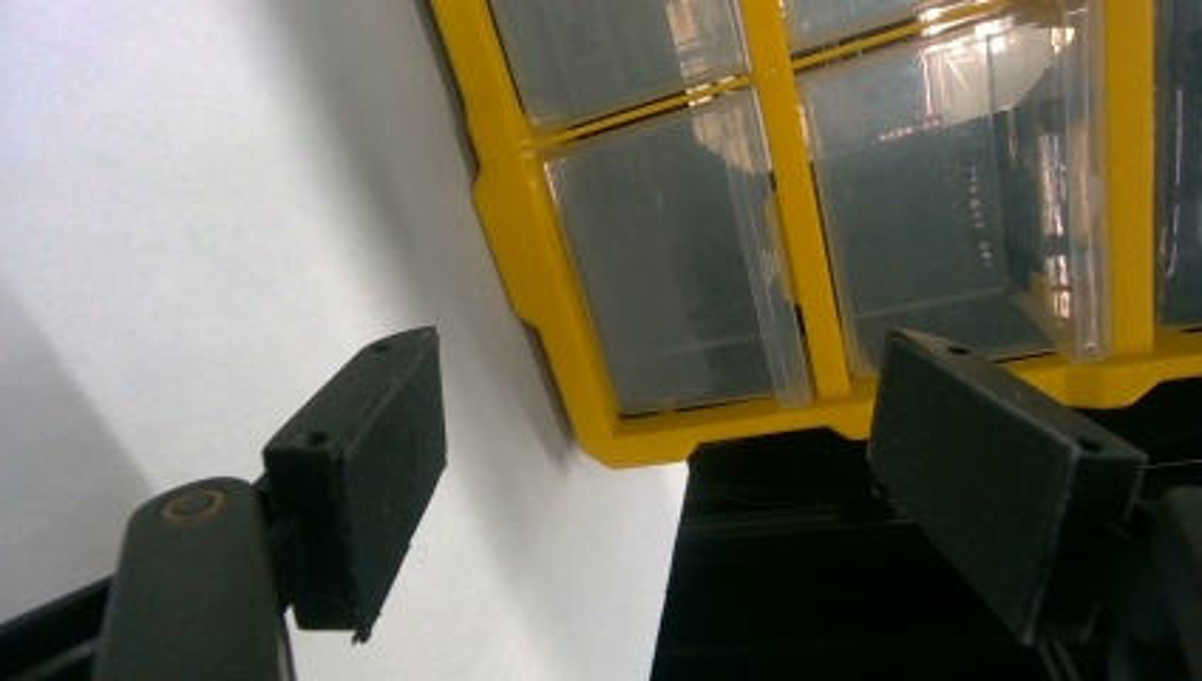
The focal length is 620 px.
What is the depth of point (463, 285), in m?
0.217
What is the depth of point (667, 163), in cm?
21.9
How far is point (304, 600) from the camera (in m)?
0.069
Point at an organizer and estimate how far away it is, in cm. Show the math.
Pixel: (789, 177)
Edges: (487, 234), (1170, 223)
Apparent span = sqrt((1170 - 487)**2 + (234 - 223)**2) = 683 px
Real span ~ 22.9 cm
Depth = focal length * real span / apparent span = 620 * 22.9 / 683 = 20.8 cm
